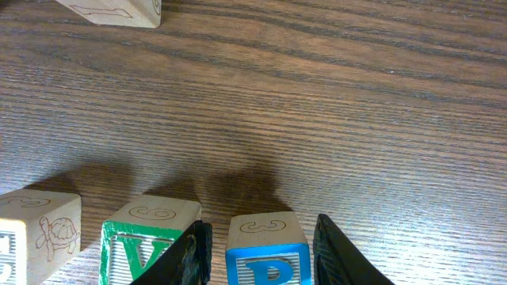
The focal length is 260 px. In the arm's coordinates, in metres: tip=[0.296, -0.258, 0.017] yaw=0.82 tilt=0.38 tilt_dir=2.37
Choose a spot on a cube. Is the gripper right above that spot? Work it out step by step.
Cube: pixel (268, 249)
Going straight down, the gripper lands at: (251, 232)
Gap right in the picture ≈ 0.005 m
Gap up in the picture ≈ -0.004 m
Picture right, in the arm's axes = (cos(yaw), sin(yaw)) = (cos(0.82), sin(0.82)) = (0.682, 0.731)
Picture up, in the arm's axes = (-sin(yaw), cos(yaw)) = (-0.731, 0.682)
Move = gap right × picture right + gap up × picture up = 0.005 × (0.682, 0.731) + (-0.004) × (-0.731, 0.682) = (0.006, 0.001) m
Target = tip + move = (0.296, -0.258) + (0.006, 0.001) = (0.302, -0.257) m
Length of the move = √(0.006² + 0.001²) = 0.006 m
Lined up (within 0.02 m)? 0.006 < 0.02, so yes
